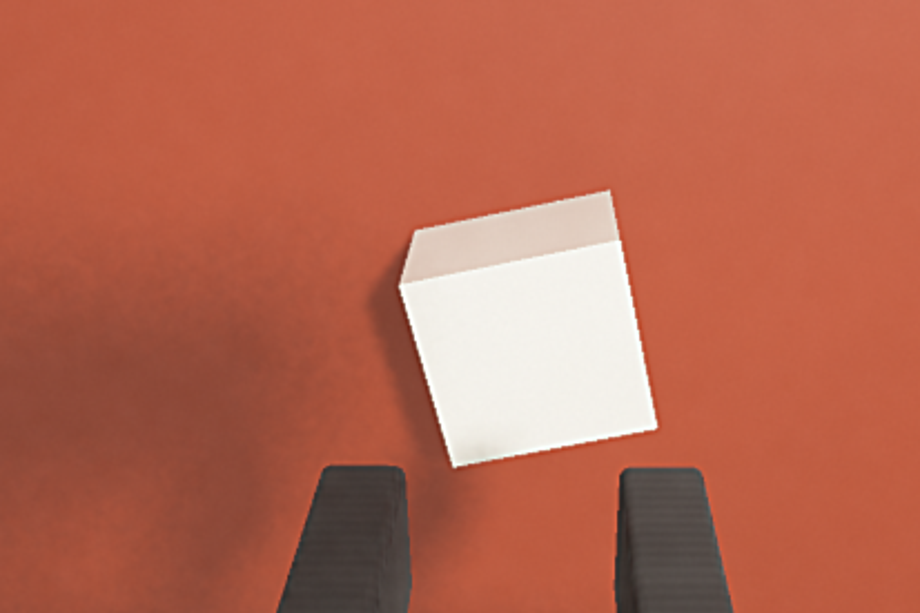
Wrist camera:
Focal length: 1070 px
**How far should the hand move laterally to line up with the spot at (x=885, y=132)? Tell me briefly.**
About 2.3 in right, I think.

**Q: how far are the fingertips from the block? Tell me briefly.**
2.1 in in a straight line.

**Where does the spot at (x=143, y=125) sit, left or right, with respect to the gripper? Answer in a sentence.**
That's left.

**How far is it, along the gripper's heading, from the fingertips to the spot at (x=143, y=125)? Tell me briefly.**
About 3.0 in, forward only.

**What forward distance along the tool axis separates the fingertips from the spot at (x=885, y=132)? Tell me briefly.**
About 3.1 in, forward only.

**State the up/down offset of the spot at (x=143, y=125) from the gripper's pointing line in the gripper's frame. Tell me briefly.**
Roughly 0.8 in up.

